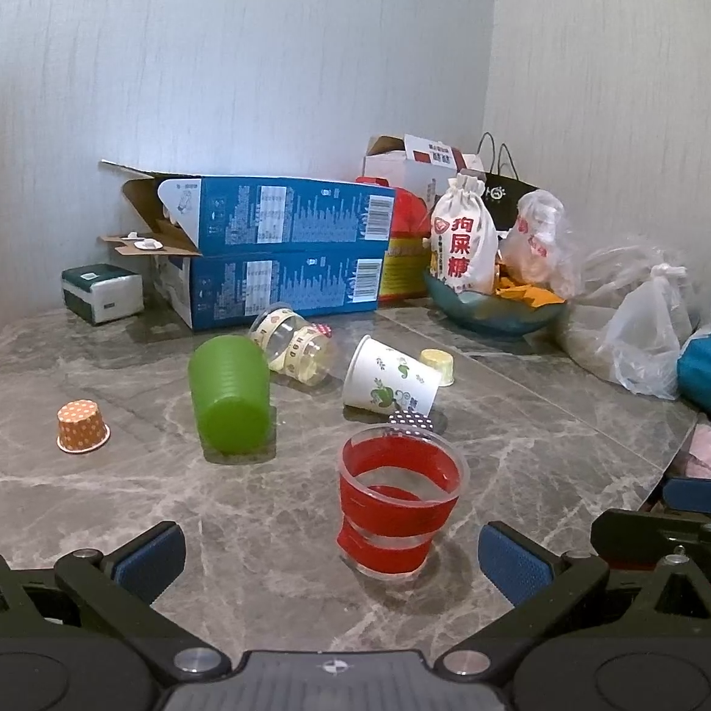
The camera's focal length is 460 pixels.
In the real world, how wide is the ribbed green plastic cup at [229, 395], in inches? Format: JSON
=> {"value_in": 2.4}
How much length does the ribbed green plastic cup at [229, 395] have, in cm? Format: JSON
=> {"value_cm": 10.8}
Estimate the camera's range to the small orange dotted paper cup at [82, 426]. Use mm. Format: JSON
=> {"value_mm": 332}
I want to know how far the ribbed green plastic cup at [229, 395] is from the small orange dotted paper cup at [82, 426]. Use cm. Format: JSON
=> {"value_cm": 12.9}
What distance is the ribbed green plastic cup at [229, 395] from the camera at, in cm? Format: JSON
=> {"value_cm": 33.2}
